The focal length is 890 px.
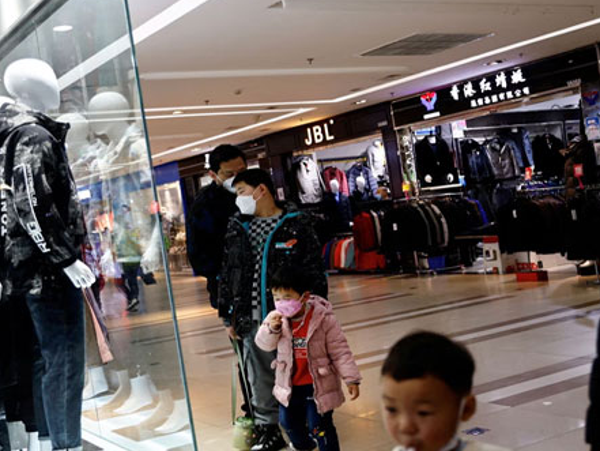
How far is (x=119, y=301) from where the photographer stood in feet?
11.2

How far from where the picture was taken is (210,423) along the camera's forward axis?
526 centimetres

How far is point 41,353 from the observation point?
341cm

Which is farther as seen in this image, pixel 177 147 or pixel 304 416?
pixel 177 147

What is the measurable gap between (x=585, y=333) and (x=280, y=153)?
11206 millimetres

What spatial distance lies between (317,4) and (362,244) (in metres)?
6.36

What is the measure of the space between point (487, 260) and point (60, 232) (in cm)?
875

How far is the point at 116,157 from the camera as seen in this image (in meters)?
3.41

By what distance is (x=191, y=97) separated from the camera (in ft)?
37.5

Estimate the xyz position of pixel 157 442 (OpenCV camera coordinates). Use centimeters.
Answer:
(-55, 84, 347)

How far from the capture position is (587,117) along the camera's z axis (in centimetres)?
1063

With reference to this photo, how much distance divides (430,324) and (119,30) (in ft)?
15.9

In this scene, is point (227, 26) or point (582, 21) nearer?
point (227, 26)

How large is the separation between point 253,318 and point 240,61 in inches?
220

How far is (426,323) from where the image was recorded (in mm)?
7755

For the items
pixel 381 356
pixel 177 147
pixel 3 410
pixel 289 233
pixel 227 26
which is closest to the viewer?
pixel 3 410

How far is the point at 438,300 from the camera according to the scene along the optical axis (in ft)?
30.3

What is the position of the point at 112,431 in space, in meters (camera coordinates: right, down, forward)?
(-0.73, 0.80, 3.49)

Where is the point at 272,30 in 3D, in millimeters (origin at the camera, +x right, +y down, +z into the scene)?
(-239, -1723, 7957)

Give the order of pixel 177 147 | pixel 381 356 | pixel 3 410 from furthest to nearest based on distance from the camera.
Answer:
pixel 177 147 > pixel 381 356 > pixel 3 410

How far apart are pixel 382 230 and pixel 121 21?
367 inches

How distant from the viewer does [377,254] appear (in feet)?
45.0
